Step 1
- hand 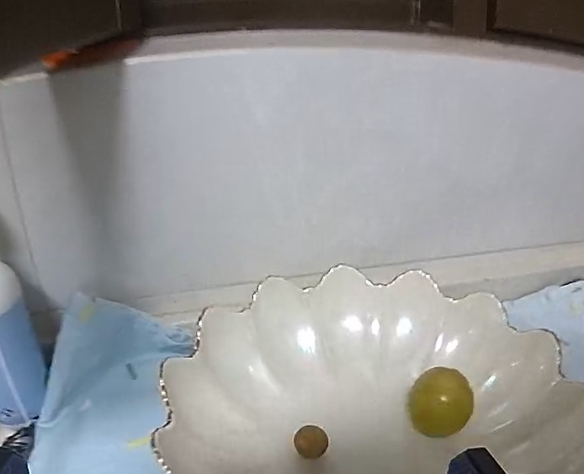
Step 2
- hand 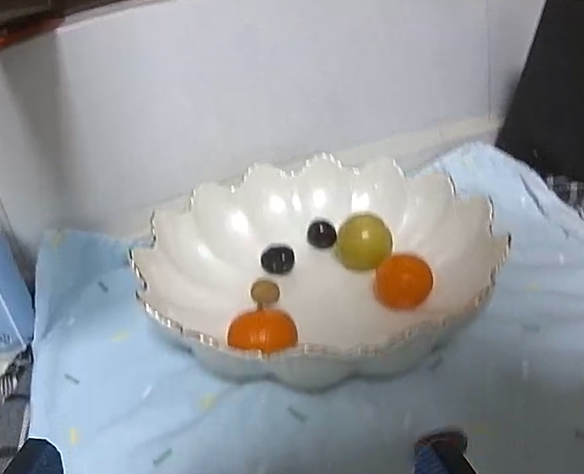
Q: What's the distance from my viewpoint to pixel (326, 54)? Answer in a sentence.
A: The camera is separated from pixel (326, 54) by 513 millimeters.
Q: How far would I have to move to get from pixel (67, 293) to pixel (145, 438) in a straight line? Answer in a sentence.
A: The 3D distance between pixel (67, 293) and pixel (145, 438) comes to 181 millimeters.
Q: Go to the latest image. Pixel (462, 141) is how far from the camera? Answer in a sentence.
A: From the lens, pixel (462, 141) is about 632 millimeters away.
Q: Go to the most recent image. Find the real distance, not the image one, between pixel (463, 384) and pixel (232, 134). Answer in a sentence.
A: The distance separating pixel (463, 384) and pixel (232, 134) is roughly 316 millimeters.
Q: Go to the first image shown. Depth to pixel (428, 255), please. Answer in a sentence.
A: In camera coordinates, pixel (428, 255) has a depth of 465 millimeters.
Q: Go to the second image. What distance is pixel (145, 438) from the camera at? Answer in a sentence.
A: Pixel (145, 438) lies at roughly 306 millimeters from the camera.
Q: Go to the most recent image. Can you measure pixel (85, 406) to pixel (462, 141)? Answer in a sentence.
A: From pixel (85, 406) to pixel (462, 141) it is 531 millimeters.
